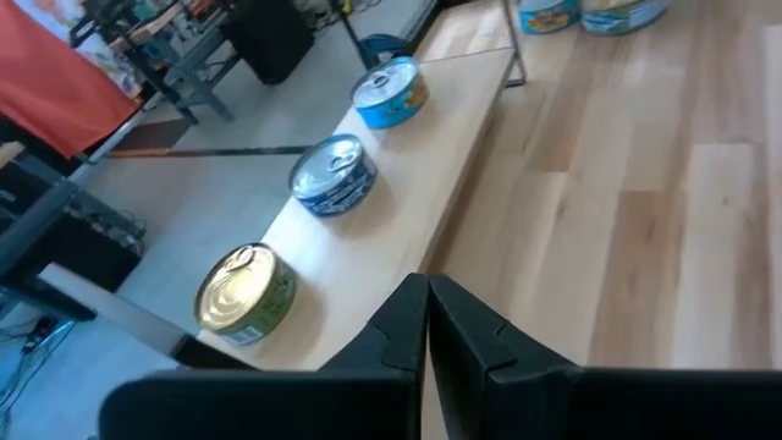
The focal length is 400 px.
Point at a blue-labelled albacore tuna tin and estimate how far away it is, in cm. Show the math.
Position in the image: (335, 171)
Endpoints: (296, 198), (368, 156)
Size in pixels = √((368 − 296)² + (198 − 156)²) = 83 px
Real size ≈ 7.9 cm
Depth = focal length × real size / size in pixels = 400 × 7.9 / 83 = 38.1 cm
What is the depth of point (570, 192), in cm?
33.6
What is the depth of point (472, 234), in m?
0.356
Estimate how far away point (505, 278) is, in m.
0.314
